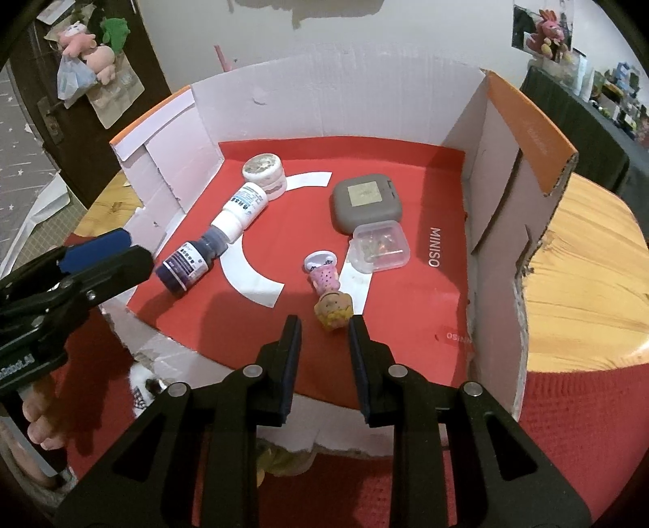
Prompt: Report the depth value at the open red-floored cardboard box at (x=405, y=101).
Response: The range from the camera to the open red-floored cardboard box at (x=405, y=101) is 6.4 in.

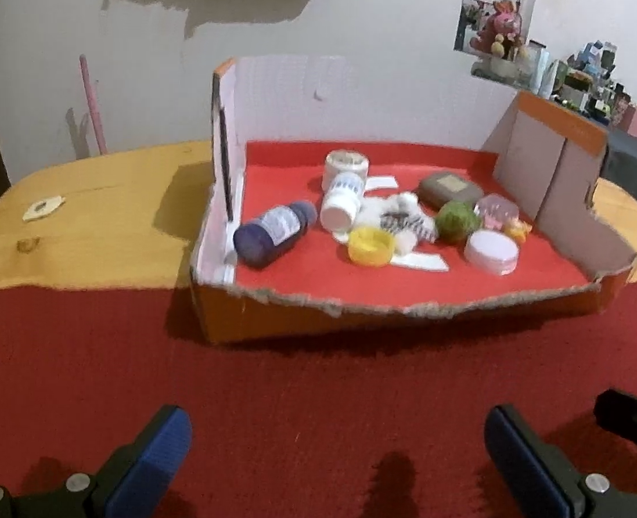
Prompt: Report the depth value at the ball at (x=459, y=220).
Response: The range from the camera to the ball at (x=459, y=220) is 9.2 in.

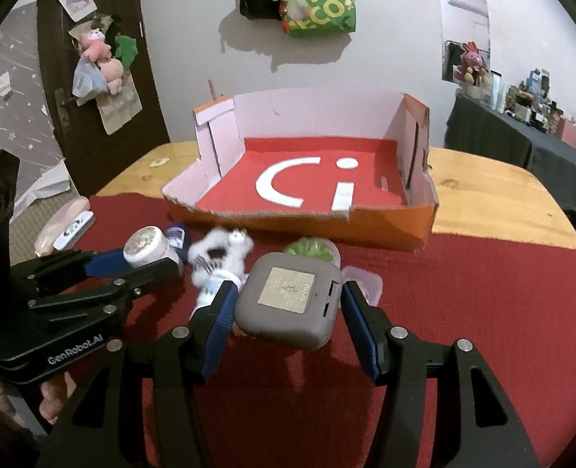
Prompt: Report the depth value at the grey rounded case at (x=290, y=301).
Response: The range from the camera to the grey rounded case at (x=290, y=301) is 4.1 in.

